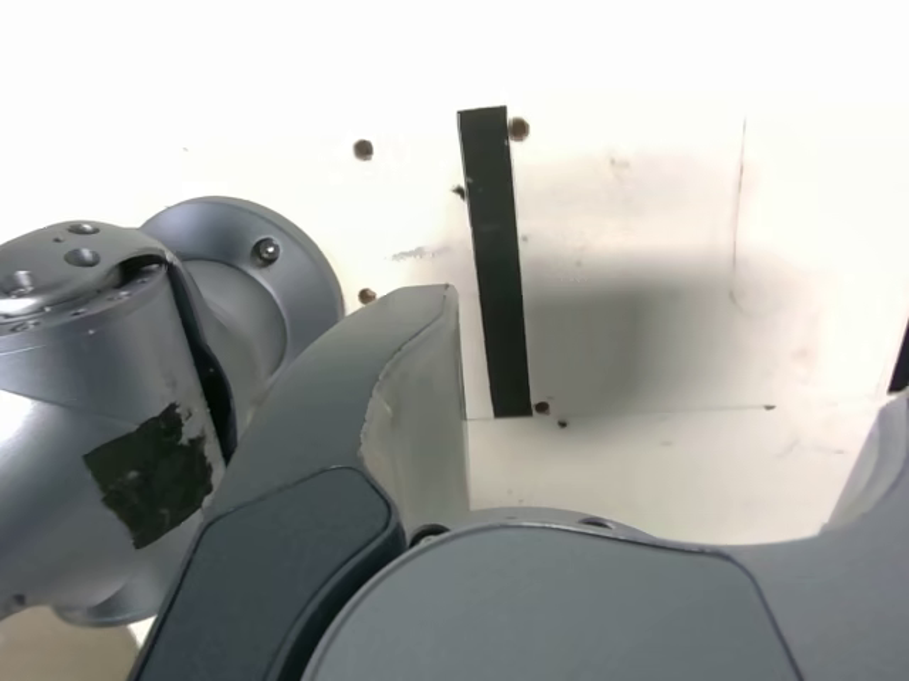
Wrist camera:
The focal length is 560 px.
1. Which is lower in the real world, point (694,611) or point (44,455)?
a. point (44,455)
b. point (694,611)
a. point (44,455)
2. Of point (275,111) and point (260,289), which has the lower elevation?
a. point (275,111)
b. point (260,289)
a. point (275,111)
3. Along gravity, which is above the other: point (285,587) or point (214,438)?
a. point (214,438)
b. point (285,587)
b. point (285,587)
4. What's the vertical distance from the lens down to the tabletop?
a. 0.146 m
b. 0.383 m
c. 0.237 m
c. 0.237 m
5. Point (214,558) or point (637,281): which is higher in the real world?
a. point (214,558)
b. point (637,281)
a. point (214,558)
